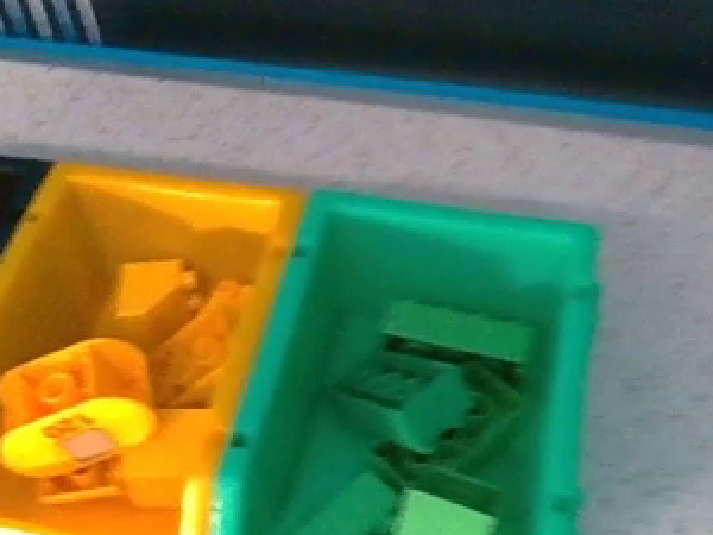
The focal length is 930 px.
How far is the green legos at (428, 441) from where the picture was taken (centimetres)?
35.7 cm.
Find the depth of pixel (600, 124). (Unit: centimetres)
53.2 cm.
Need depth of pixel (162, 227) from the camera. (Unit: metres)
0.420 m.
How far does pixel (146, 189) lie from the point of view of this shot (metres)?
0.411 m.
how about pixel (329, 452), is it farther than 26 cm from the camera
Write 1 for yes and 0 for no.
1
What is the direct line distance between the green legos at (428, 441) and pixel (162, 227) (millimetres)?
156 mm.
